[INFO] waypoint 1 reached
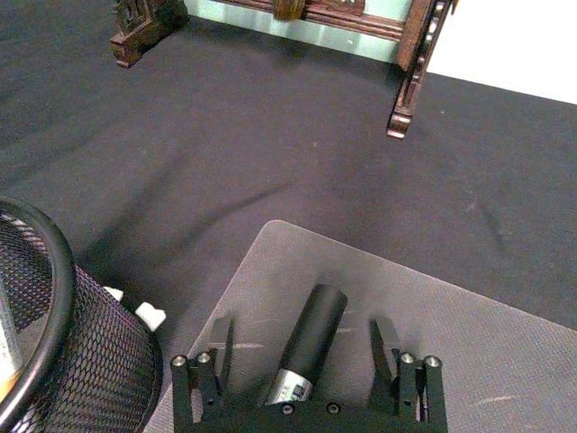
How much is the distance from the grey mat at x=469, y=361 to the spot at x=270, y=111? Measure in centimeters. 21.9
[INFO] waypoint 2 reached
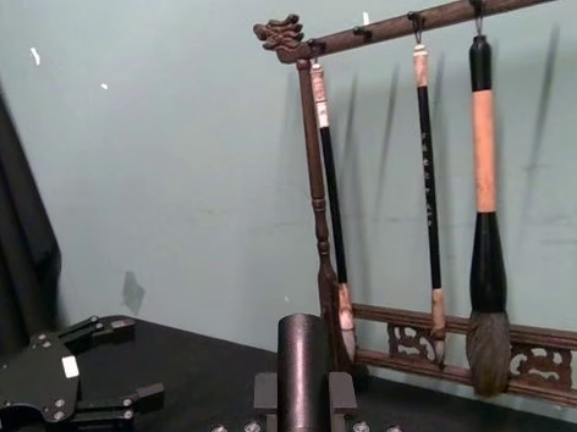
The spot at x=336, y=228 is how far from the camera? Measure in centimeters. 40.8
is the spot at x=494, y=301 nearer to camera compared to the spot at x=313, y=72 Yes
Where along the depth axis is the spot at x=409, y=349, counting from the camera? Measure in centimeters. 41.3
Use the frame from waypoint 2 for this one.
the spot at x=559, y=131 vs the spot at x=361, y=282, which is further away spot at x=361, y=282
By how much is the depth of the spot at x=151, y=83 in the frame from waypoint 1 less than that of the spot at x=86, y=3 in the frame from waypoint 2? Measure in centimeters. 37.9
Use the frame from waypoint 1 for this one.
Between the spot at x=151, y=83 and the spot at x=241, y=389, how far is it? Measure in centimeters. 26.2
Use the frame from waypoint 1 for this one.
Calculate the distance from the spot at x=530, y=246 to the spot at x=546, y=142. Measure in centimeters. 10.1
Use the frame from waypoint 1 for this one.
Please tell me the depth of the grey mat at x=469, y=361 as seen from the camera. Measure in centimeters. 17.5
